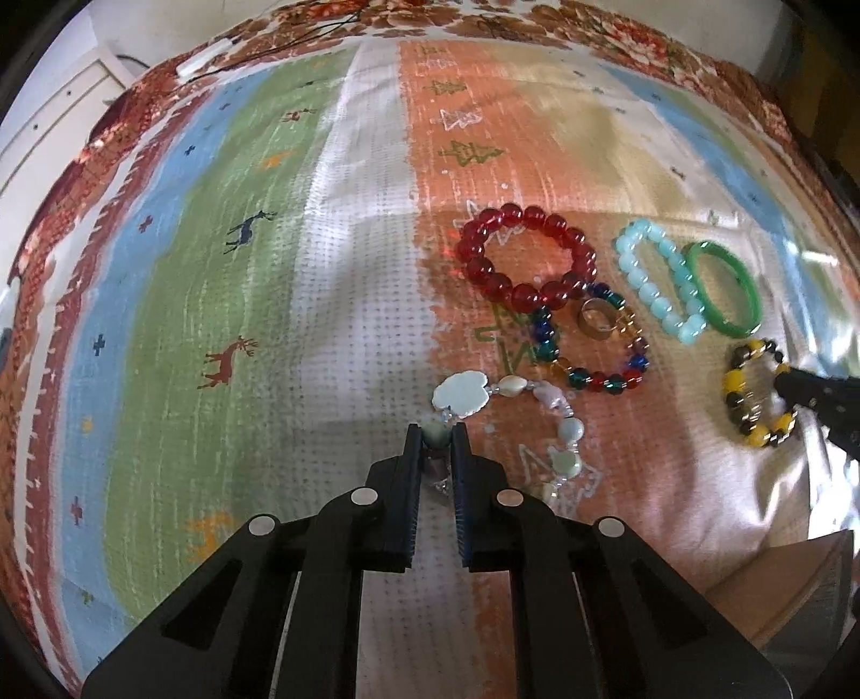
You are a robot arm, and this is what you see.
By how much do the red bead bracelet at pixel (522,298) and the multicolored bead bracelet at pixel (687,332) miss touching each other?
2.0cm
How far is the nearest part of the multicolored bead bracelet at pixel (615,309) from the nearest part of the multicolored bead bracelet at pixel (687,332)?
1.5cm
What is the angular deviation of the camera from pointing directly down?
24°
